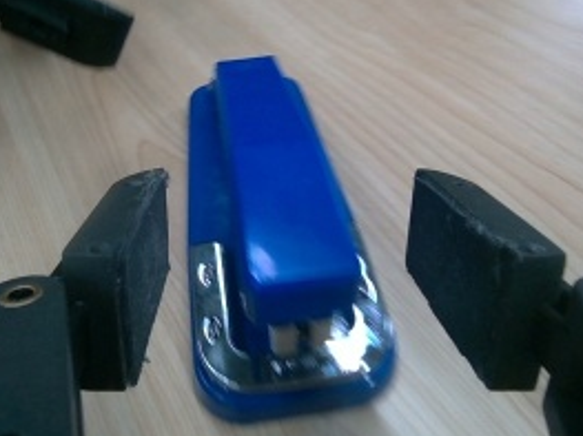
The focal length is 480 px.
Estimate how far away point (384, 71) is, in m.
0.23
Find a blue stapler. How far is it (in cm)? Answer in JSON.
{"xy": [293, 341], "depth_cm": 12.7}
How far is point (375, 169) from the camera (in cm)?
18.6
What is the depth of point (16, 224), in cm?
17.9
